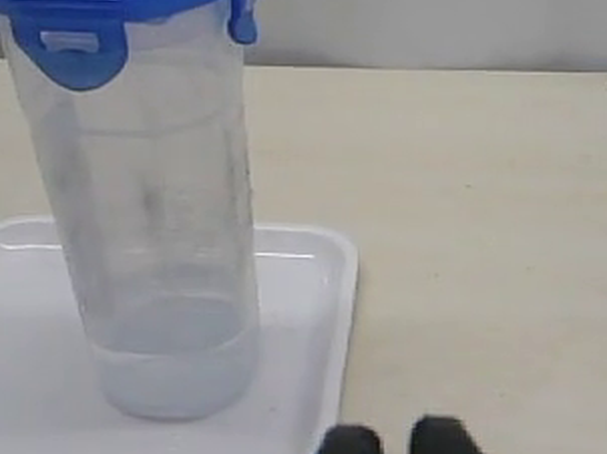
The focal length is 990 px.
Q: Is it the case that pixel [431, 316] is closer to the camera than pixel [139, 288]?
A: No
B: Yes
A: A
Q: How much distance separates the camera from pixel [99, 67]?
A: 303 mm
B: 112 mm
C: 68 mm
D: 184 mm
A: A
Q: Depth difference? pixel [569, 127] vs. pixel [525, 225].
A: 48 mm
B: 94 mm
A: B
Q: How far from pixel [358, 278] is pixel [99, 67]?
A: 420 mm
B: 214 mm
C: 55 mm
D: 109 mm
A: B
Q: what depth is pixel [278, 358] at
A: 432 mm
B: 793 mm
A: A
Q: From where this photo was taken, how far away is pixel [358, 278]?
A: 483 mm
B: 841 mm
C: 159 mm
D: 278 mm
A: A
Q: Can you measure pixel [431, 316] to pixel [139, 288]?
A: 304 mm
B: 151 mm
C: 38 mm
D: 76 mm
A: B
